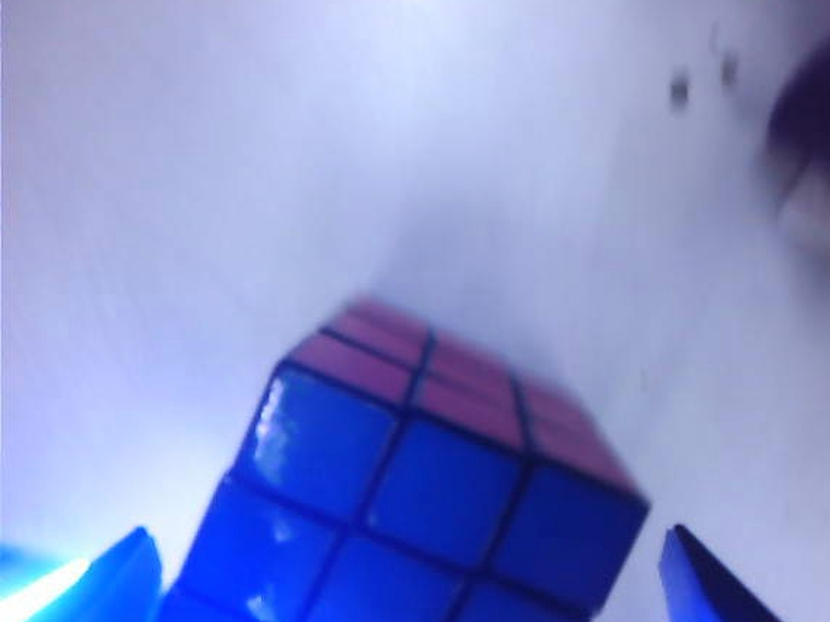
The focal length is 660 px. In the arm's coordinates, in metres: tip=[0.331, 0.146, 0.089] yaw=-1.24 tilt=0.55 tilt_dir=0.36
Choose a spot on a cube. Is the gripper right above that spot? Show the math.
Cube: at (417, 484)
Spot straight below the gripper: (411, 537)
Gap right in the image ≈ 0.002 m
Gap up in the image ≈ 0.008 m
Image right, in the arm's axes = (cos(yaw), sin(yaw)) = (cos(-1.24), sin(-1.24)) = (0.325, -0.946)
Image up, in the arm's axes = (-sin(yaw), cos(yaw)) = (0.946, 0.325)
Move = gap right * image right + gap up * image up = 0.002 * (0.325, -0.946) + 0.008 * (0.946, 0.325) = (0.008, 0.001) m
Goal = tip + move = (0.331, 0.146) + (0.008, 0.001) = (0.339, 0.147) m
Length of the move = sqrt(0.008^2 + 0.001^2) = 0.008 m
Lined up (within 0.02 m)? 0.008 < 0.02, so yes
